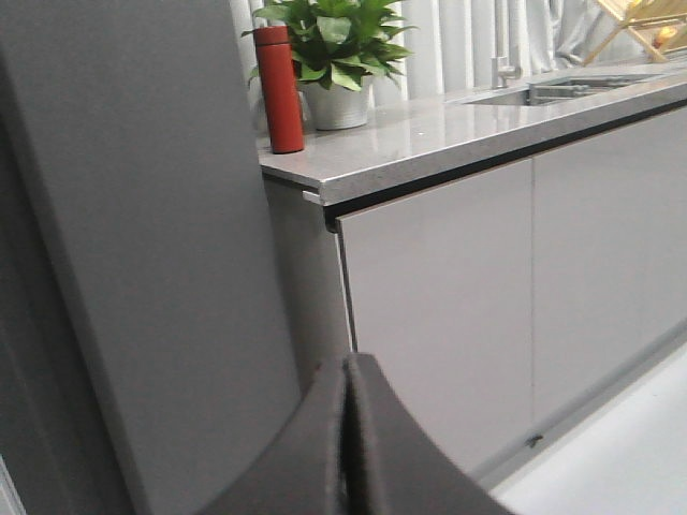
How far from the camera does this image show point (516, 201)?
1.146 metres

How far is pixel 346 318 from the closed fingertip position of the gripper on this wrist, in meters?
0.807

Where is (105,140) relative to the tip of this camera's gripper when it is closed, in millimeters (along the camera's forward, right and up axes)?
(483, -275, 152)

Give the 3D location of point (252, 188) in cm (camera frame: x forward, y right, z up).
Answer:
(75.5, -13.6, 8.4)

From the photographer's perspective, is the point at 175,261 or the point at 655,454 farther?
the point at 655,454

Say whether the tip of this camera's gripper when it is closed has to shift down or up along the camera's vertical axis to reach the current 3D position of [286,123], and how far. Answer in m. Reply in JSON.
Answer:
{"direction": "up", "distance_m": 0.272}

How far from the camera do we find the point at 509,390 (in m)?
1.276

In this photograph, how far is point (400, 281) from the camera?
994 mm

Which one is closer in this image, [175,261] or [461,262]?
[175,261]

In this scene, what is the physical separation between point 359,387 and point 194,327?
0.667m

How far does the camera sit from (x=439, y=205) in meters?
1.007

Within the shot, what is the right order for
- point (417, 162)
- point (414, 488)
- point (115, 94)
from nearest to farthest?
point (414, 488), point (115, 94), point (417, 162)

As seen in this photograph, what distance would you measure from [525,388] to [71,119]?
45.72 inches

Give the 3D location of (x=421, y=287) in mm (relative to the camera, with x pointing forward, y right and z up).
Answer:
(1027, 144, -80)

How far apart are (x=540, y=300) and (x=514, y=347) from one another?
0.127 meters

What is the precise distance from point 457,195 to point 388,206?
0.577 feet

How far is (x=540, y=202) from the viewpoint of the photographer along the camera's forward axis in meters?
1.188

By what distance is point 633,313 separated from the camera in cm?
154.2

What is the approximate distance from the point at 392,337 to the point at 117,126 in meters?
0.617

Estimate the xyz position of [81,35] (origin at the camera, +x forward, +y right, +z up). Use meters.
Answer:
(0.574, -0.289, 0.228)

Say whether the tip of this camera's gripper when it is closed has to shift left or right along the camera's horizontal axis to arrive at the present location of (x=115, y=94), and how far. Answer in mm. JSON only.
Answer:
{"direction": "left", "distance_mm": 265}

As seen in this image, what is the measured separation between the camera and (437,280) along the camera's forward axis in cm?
105.0

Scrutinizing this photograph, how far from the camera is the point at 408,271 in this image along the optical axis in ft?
3.279

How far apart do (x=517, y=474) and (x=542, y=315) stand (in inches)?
15.49

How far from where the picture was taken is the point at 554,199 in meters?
1.214

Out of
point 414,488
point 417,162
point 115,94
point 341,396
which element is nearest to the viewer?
point 414,488
